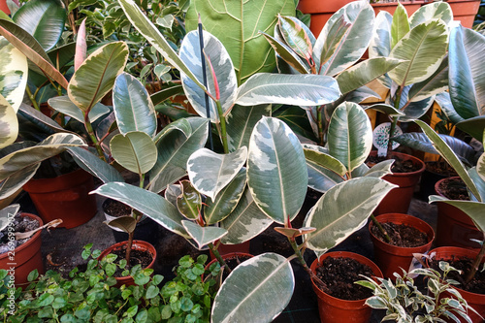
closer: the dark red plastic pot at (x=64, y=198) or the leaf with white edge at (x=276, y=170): The leaf with white edge
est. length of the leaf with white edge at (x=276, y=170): 14.2 centimeters
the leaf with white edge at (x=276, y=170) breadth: 7.9 centimeters
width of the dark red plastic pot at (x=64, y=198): 16.4 centimeters
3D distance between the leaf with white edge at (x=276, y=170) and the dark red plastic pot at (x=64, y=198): 55.4 centimeters
